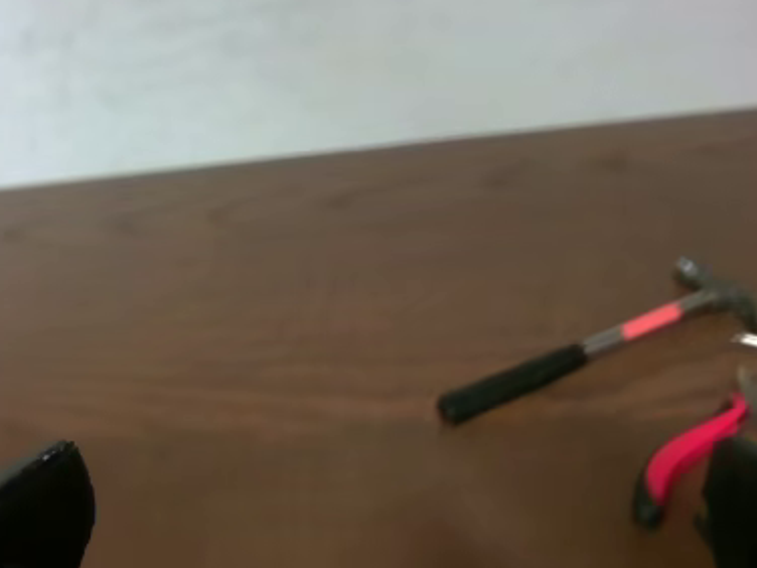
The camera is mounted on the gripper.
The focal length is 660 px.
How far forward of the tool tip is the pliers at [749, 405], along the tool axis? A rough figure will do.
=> In the gripper's forward direction, the gap from the tips to the pliers at [749, 405] measures 17cm.
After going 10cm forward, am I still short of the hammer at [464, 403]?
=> Yep
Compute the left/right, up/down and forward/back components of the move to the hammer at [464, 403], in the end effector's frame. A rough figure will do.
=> In the end effector's own frame, reaching the hammer at [464, 403] takes a move of 4cm to the right, 13cm down and 19cm forward.
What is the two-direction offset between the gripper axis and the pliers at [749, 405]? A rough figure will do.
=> Aligning the claw with the pliers at [749, 405] in the gripper's own frame takes 16cm to the right and 11cm down.
